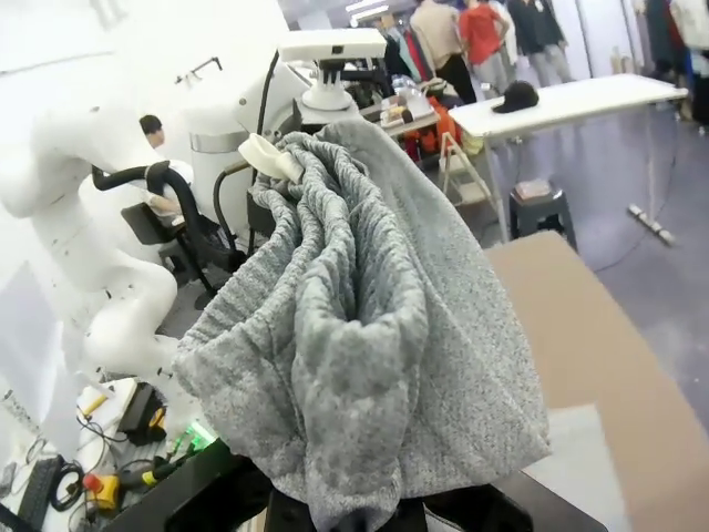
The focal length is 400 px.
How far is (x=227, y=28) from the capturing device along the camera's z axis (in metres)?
3.176

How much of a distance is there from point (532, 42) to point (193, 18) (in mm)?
3344

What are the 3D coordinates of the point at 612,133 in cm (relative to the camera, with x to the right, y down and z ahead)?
(243.0, -137.1, 308.6)

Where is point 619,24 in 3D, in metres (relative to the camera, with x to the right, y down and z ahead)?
(3.133, -2.999, 3.310)

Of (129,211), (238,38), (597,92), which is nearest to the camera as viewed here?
(597,92)

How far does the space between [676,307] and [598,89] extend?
3.659ft

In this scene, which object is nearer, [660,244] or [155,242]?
[660,244]

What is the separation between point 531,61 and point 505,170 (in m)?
1.502

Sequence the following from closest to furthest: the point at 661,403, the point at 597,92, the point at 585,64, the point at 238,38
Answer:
the point at 661,403
the point at 597,92
the point at 238,38
the point at 585,64

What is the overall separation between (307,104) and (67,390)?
3.019 ft

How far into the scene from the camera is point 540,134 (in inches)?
142.96

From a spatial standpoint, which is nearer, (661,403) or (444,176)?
(661,403)

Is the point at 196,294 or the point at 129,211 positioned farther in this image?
the point at 196,294

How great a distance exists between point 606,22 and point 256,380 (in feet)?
18.361

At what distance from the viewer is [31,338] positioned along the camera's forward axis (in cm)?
78.2

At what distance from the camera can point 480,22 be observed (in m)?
2.972

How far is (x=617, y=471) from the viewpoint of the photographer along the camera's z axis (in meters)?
0.348

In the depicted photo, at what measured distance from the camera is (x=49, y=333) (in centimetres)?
91.7

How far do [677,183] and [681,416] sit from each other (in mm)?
2637

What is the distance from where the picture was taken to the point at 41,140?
0.478m

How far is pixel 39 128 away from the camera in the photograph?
47.1 centimetres

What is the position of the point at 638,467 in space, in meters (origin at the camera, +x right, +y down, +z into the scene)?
(0.321, 0.212, 0.338)

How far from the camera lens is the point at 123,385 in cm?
102.0
